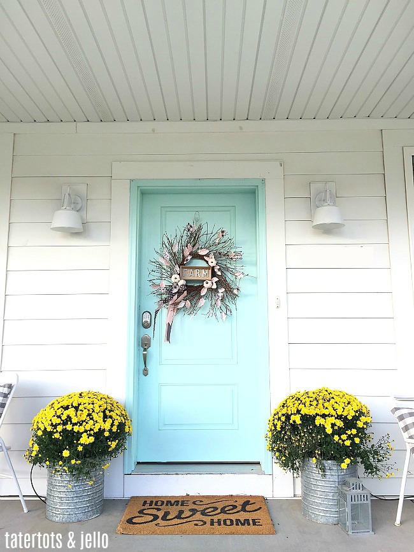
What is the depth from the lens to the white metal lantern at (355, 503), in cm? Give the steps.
Edge pixels: (352, 478), (356, 535)
Real size across the line of sight ~ 30.7 cm
Size in pixels = sqrt((356 - 352)**2 + (535 - 478)**2) = 57 px
Focal length ~ 440 px
Distance = focal length * real size / size in pixels = 440 * 30.7 / 57 = 237.0 cm
